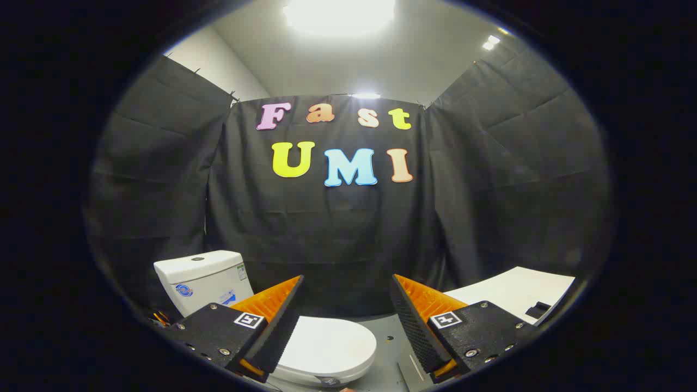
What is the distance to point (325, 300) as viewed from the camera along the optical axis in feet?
3.48

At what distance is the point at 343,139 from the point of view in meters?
1.19

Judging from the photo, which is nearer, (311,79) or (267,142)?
(267,142)

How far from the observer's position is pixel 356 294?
107.9 cm

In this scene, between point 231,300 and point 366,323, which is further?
point 366,323

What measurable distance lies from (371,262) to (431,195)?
2.195 ft

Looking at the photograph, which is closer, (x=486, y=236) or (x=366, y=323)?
(x=486, y=236)

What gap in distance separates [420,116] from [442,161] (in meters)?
0.56

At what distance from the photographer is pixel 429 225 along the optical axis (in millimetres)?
1092

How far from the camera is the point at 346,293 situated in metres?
1.07

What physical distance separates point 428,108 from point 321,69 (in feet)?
5.00

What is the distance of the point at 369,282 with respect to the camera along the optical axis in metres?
1.09

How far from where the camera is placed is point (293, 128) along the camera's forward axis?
1164 mm

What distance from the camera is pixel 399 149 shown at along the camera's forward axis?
47.58 inches

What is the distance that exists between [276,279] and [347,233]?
65.4 centimetres

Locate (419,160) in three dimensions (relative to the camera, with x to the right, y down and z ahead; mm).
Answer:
(487, -319, 1204)

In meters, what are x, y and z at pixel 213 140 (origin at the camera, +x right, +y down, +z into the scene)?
(-1.035, -0.492, 0.909)
